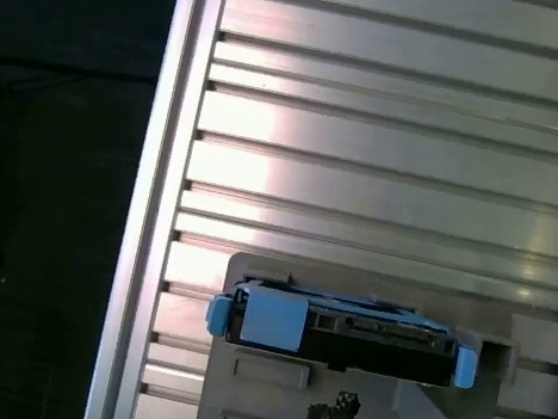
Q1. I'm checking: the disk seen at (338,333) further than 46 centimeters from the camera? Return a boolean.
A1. False

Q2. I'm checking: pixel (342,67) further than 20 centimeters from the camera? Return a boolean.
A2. True

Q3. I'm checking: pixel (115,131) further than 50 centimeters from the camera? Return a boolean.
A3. True

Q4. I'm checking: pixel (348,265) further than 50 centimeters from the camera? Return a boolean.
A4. False

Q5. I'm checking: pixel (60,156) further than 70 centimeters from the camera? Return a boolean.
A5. True

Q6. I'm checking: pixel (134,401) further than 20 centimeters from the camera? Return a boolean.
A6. True

